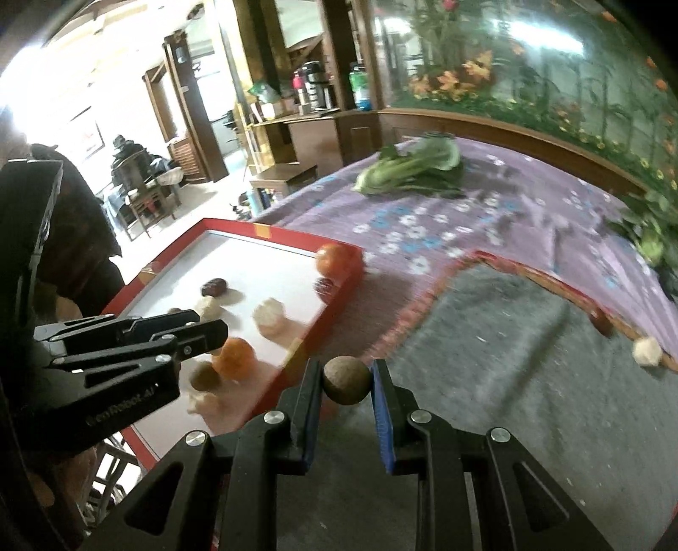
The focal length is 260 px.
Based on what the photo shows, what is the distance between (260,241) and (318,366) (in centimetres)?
24.1

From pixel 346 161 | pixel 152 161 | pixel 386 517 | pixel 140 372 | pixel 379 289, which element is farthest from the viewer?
pixel 152 161

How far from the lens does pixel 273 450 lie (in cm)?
6.7

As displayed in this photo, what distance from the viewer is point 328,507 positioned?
0.124 metres

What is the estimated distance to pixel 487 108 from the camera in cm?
84.4

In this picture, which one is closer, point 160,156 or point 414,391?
point 414,391

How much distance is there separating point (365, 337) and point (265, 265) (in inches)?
5.70

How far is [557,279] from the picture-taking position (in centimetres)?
20.2

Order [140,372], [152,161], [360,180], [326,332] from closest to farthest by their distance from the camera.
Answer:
[140,372], [326,332], [360,180], [152,161]

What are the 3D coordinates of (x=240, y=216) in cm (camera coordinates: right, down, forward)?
(-79.5, -66.3, 186.2)

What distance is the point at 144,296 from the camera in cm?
27.7

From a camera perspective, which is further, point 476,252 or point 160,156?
point 160,156

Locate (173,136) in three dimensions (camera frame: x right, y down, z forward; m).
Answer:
(-2.854, -2.799, 3.085)

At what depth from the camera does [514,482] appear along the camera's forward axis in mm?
44

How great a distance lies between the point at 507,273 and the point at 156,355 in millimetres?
281

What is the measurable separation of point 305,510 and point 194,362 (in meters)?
0.153

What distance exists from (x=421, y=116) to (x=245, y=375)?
1.416 m

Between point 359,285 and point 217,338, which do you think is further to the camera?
point 359,285

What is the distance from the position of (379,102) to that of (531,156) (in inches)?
33.77

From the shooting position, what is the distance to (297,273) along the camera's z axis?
26.8 centimetres

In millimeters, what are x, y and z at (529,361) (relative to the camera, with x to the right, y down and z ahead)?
(146, 47, 162)

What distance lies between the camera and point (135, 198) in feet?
6.619

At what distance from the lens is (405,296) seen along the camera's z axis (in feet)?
0.775
